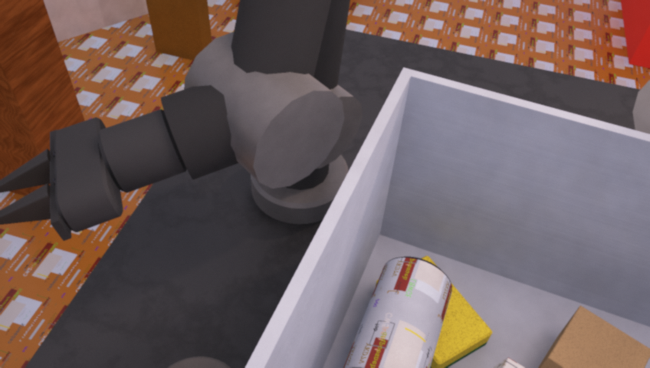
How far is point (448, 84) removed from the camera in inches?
18.50

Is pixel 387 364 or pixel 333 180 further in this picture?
pixel 333 180

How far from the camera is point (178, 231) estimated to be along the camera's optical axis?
62.8 centimetres

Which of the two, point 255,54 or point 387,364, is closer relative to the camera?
point 255,54

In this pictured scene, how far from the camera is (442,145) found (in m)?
0.513

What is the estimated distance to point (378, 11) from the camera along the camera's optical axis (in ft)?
8.965

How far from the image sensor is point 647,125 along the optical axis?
0.601 metres

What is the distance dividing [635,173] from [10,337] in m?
1.574

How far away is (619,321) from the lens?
1.883 ft

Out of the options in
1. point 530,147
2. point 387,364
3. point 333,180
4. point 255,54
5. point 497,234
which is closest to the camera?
point 255,54

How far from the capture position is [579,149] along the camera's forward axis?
462 mm

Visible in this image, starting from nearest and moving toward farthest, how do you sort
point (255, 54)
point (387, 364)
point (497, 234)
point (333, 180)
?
point (255, 54)
point (387, 364)
point (497, 234)
point (333, 180)

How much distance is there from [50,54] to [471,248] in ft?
4.651

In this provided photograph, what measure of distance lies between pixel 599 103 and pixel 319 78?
1.640ft

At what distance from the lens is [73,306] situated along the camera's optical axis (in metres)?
0.559

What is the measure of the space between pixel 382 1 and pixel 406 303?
2.548 metres

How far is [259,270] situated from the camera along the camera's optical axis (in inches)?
23.54

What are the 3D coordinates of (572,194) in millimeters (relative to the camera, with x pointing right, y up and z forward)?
(217, -9, 495)

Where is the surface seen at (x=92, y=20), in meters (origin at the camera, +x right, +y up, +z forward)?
(-1.015, 0.714, 2.472)

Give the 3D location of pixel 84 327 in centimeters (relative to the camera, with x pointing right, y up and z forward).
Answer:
(-23.1, -13.8, 54.4)

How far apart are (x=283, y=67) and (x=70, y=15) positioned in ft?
7.671

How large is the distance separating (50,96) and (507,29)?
6.623 ft
